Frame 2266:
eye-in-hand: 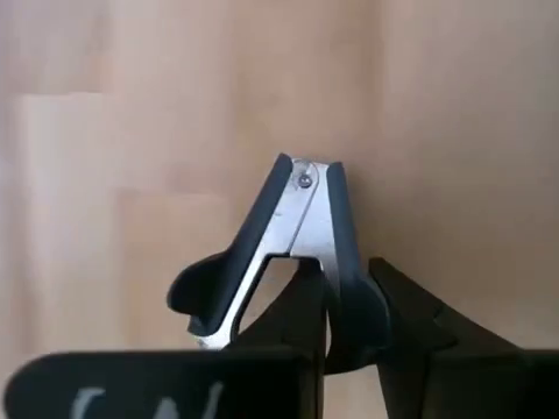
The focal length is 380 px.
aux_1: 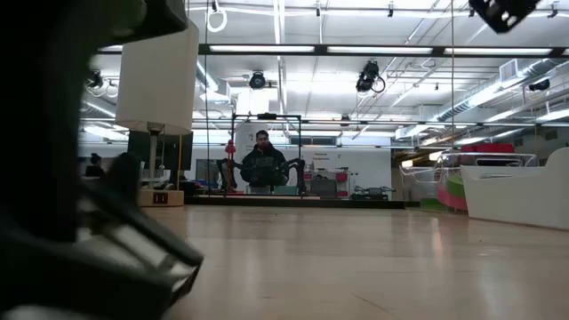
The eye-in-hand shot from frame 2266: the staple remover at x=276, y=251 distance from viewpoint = 9.3 cm
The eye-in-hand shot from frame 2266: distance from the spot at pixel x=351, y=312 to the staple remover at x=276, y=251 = 2.3 cm
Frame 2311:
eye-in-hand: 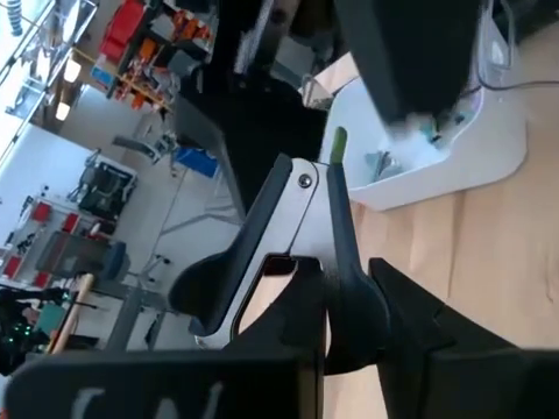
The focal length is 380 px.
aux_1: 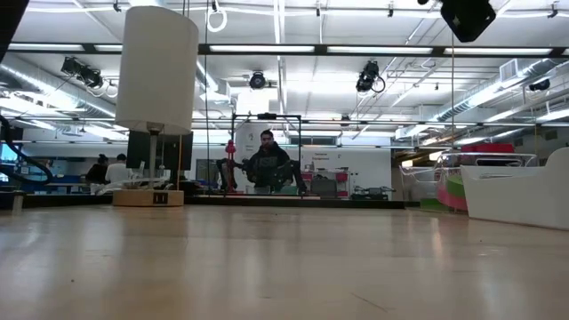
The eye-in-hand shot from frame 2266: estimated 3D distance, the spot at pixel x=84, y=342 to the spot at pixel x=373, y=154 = 13.5 cm
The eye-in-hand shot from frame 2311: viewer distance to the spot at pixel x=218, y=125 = 14.0 cm
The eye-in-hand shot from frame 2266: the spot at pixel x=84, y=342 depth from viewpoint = 15.7 cm
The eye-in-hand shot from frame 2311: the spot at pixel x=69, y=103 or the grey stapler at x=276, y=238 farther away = The spot at pixel x=69, y=103
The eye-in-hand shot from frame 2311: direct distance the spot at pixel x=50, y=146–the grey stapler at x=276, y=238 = 505.0 cm
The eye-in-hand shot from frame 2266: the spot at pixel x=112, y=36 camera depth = 13.1 cm
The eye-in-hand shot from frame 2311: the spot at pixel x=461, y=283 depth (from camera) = 30.1 cm
